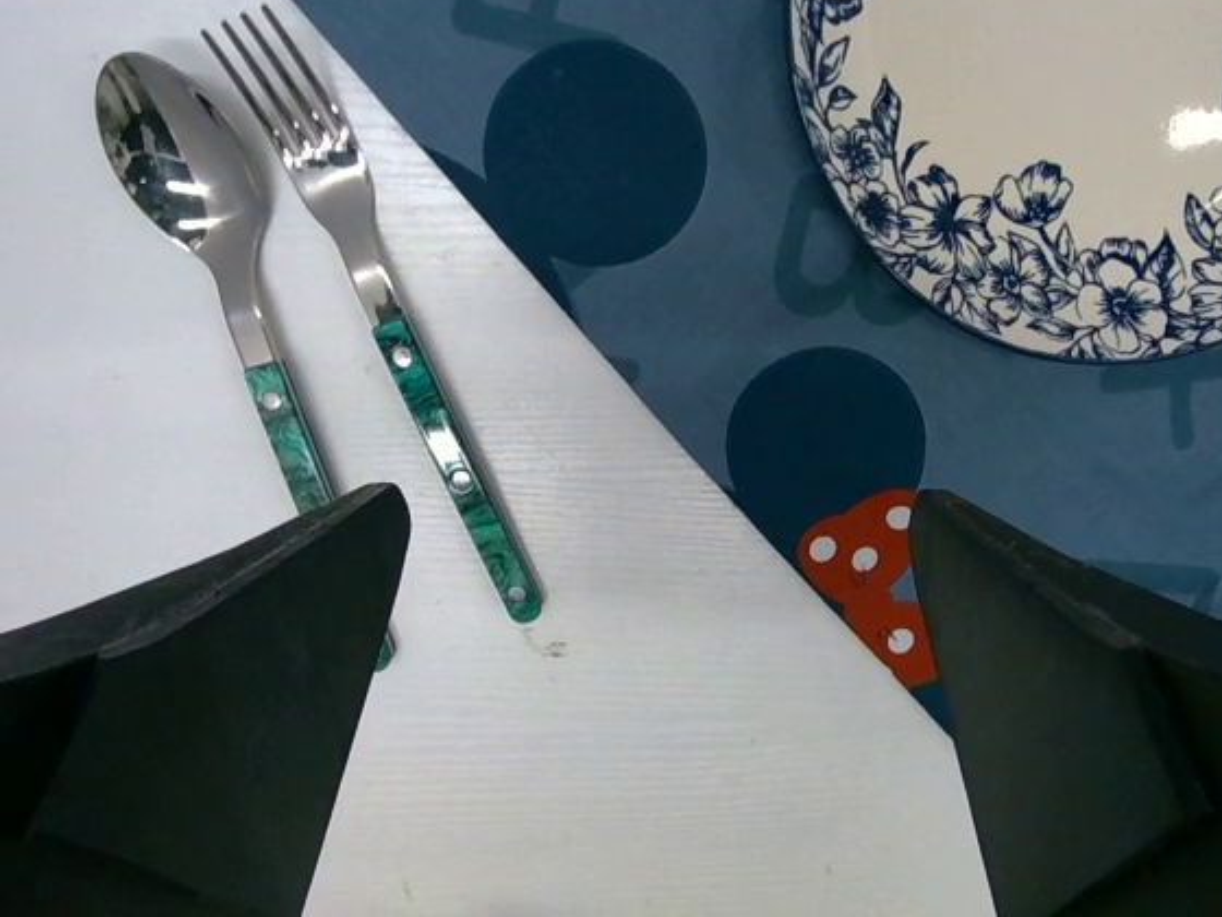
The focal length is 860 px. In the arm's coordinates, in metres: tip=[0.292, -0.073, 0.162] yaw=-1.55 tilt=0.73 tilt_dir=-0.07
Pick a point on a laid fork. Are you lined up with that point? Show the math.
Laid fork: at (308, 129)
Spot straight below the gripper: (639, 390)
Offset right in the image ≈ -0.105 m
Offset up in the image ≈ 0.085 m
Image right, in the arm's axes = (cos(yaw), sin(yaw)) = (cos(-1.55), sin(-1.55)) = (0.021, -1.000)
Image up, in the arm's axes = (-sin(yaw), cos(yaw)) = (1.000, 0.021)
Move = offset right × image right + offset up × image up = -0.105 × (0.021, -1.000) + 0.085 × (1.000, 0.021) = (0.083, 0.107) m
New position = tip + move = (0.292, -0.073) + (0.083, 0.107) = (0.375, 0.034) m
Length of the move = √(0.083² + 0.107²) = 0.135 m
Lined up (within 0.02 m)? 0.135 ≥ 0.02, so no
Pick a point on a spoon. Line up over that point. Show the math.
Spoon: at (177, 153)
Spot straight below the gripper: (639, 390)
Offset right in the image ≈ -0.136 m
Offset up in the image ≈ 0.075 m
Image right, in the arm's axes = (cos(yaw), sin(yaw)) = (cos(-1.55), sin(-1.55)) = (0.021, -1.000)
Image up, in the arm's axes = (-sin(yaw), cos(yaw)) = (1.000, 0.021)
Move = offset right × image right + offset up × image up = -0.136 × (0.021, -1.000) + 0.075 × (1.000, 0.021) = (0.072, 0.138) m
New position = tip + move = (0.292, -0.073) + (0.072, 0.138) = (0.364, 0.065) m
Length of the move = √(0.072² + 0.138²) = 0.156 m
Lined up to begin with (within 0.02 m)? 0.156 ≥ 0.02, so no
